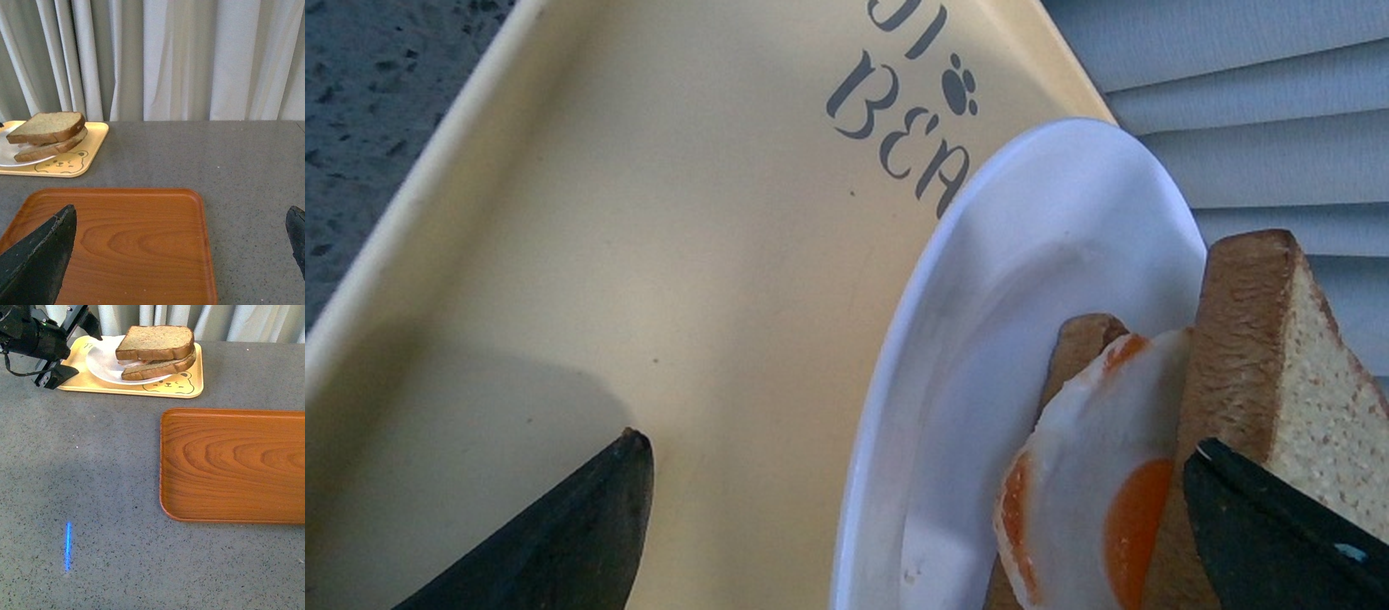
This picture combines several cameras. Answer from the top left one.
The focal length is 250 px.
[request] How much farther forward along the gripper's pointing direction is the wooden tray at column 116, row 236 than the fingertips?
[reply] About 192 mm.
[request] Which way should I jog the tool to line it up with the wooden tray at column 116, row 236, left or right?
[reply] Left.
